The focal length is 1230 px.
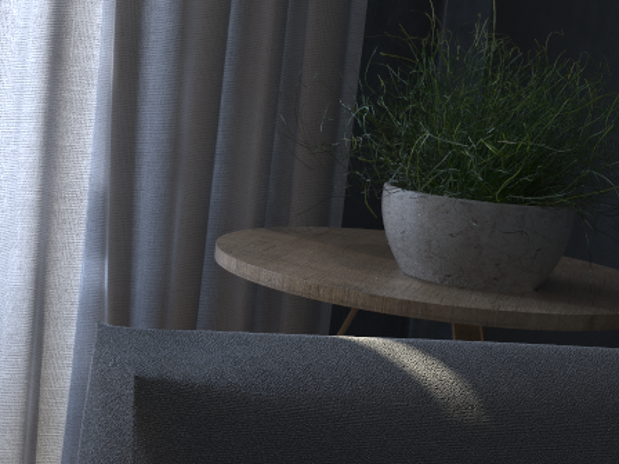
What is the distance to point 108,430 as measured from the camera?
1.05 meters

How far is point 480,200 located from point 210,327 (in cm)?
83

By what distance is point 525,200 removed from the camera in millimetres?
1498

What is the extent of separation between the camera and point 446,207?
1442 mm

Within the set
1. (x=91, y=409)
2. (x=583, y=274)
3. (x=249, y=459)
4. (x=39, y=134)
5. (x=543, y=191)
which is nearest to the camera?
(x=249, y=459)

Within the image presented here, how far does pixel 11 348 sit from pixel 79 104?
0.45 metres

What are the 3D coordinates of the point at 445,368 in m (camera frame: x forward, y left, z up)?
(1.14, -0.12, -0.12)

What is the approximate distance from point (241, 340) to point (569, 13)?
3.76ft

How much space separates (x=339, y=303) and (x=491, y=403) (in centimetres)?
31

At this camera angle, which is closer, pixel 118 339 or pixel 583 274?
pixel 118 339

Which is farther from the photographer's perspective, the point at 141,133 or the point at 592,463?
the point at 141,133

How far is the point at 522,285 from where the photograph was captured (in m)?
1.49

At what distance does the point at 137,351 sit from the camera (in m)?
1.09

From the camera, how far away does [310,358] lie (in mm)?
1115

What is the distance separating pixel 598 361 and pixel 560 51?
0.99 metres

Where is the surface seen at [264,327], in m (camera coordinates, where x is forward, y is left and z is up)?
(2.31, 0.09, -0.18)

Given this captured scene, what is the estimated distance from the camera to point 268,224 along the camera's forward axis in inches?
89.8

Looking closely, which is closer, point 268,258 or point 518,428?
point 518,428

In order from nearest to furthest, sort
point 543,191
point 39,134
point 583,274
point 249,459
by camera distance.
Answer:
point 249,459, point 543,191, point 583,274, point 39,134

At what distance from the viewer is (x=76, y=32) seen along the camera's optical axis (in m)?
2.04

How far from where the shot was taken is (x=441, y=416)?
3.59ft

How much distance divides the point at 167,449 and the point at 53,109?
46.1 inches

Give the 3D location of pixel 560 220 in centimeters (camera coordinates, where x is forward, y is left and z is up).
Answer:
(147, -30, 1)
